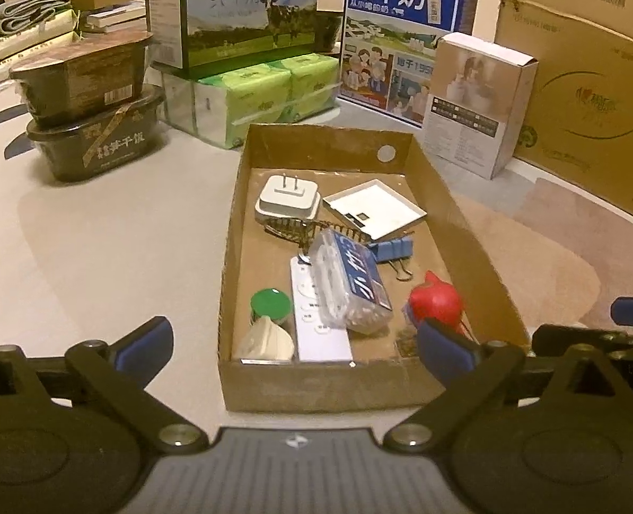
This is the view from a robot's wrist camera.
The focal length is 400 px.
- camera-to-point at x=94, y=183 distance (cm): 45.1
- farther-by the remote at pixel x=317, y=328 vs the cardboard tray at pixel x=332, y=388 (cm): 5.9
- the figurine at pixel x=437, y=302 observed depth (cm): 26.8
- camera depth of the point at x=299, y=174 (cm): 49.4
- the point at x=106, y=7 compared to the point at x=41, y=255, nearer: point at x=41, y=255
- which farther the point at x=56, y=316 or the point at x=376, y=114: point at x=376, y=114
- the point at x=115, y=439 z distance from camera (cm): 5.6
